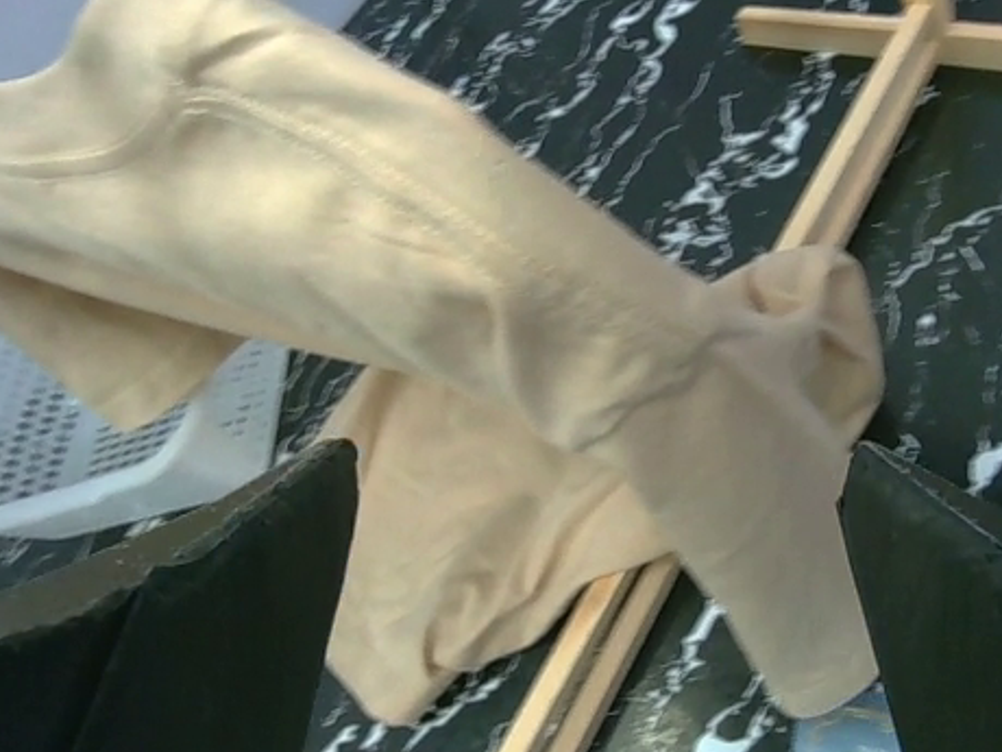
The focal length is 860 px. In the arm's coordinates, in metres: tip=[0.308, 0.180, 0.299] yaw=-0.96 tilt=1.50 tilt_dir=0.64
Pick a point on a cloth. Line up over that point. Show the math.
Cloth: pixel (576, 410)
Spot straight below the gripper: (841, 742)
Error right in the picture ≈ -0.035 m
Error up in the picture ≈ 0.058 m
Picture right, in the arm's axes = (cos(yaw), sin(yaw)) = (cos(-0.96), sin(-0.96)) = (0.574, -0.819)
Picture up, in the arm's axes = (-sin(yaw), cos(yaw)) = (0.819, 0.574)
Move = error right · picture right + error up · picture up = -0.035 · (0.574, -0.819) + 0.058 · (0.819, 0.574) = (0.027, 0.062) m
Goal = tip + move = (0.308, 0.180) + (0.027, 0.062) = (0.335, 0.242) m
Distance to move = √(0.027² + 0.062²) = 0.068 m
Lined up before moving (within 0.02 m)? 0.068 ≥ 0.02, so no
